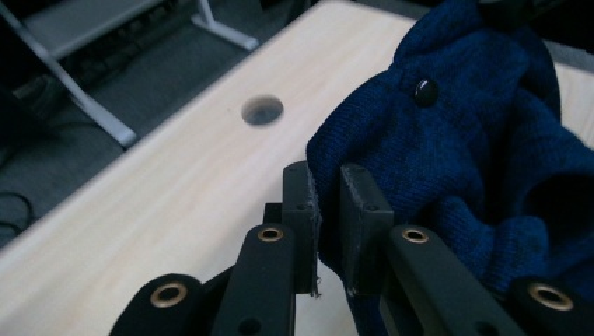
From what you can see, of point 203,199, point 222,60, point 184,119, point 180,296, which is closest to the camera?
point 180,296

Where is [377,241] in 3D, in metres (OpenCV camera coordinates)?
(0.020, 0.018, 0.074)

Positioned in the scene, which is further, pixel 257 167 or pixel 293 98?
pixel 293 98

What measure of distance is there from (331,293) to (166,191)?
0.621 ft

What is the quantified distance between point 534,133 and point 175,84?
6.140 ft

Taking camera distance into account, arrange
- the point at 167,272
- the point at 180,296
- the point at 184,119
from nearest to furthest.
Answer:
the point at 180,296 < the point at 167,272 < the point at 184,119

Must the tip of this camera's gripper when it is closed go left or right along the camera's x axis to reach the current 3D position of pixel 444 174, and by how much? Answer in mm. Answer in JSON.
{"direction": "right", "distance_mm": 38}

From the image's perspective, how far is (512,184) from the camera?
108mm

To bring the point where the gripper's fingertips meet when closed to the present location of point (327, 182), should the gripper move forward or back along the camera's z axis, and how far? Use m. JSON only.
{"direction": "back", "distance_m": 0.021}

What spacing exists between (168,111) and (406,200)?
1729mm

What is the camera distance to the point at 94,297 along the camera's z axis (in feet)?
0.834

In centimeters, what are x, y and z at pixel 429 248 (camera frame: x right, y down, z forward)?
(2.8, 1.7, 6.5)

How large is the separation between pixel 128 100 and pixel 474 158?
1935mm

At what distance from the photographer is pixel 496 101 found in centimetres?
13.6

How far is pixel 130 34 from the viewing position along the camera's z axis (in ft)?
6.866

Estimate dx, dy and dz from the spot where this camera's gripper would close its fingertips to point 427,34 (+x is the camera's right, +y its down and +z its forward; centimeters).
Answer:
(5.1, -7.0, 2.6)

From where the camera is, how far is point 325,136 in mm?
93

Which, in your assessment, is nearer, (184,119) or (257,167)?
(257,167)

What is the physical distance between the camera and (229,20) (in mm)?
1993

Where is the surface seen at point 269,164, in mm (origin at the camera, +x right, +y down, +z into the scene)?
(-28, -4, 313)

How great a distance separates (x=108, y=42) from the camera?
2.062m

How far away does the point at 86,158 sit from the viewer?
147.3 centimetres

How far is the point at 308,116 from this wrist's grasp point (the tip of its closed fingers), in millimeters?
243

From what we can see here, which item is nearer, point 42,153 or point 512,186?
point 512,186

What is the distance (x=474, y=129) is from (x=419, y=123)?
2.7 cm

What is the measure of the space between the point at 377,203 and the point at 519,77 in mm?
120

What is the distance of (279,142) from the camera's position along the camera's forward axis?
0.329 m
